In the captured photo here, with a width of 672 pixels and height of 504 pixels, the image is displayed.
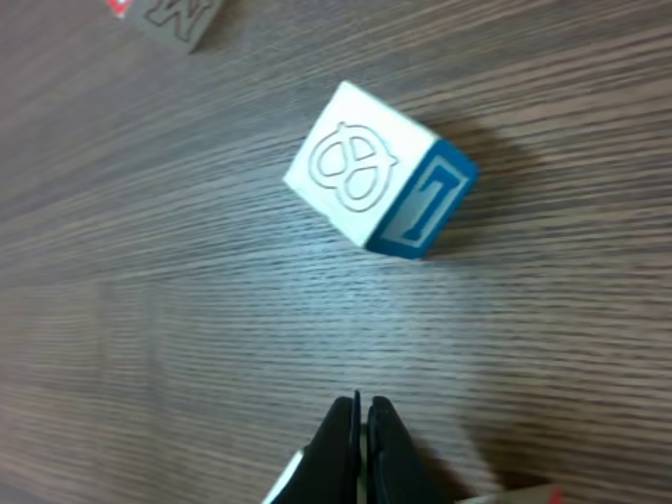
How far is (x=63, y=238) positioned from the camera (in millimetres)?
234

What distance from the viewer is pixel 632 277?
0.096 metres

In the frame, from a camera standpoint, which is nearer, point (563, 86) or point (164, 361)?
point (563, 86)

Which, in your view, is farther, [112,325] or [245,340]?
[112,325]

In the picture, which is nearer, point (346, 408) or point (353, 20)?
point (346, 408)

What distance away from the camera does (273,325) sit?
152 mm

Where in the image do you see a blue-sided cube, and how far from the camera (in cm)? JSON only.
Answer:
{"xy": [377, 185], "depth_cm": 9.9}

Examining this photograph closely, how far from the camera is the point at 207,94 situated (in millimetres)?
182

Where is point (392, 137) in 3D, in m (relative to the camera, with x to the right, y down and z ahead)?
(0.012, -0.025, 0.098)

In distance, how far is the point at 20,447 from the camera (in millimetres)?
237

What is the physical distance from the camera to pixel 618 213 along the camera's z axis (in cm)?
9.9

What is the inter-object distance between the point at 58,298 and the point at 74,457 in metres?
0.075

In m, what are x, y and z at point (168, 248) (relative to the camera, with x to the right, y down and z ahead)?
(-0.067, -0.001, 0.187)

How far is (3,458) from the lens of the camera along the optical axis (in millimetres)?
246

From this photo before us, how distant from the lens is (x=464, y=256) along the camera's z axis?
0.118 m

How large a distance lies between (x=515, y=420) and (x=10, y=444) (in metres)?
0.258

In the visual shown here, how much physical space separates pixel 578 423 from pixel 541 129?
70 mm
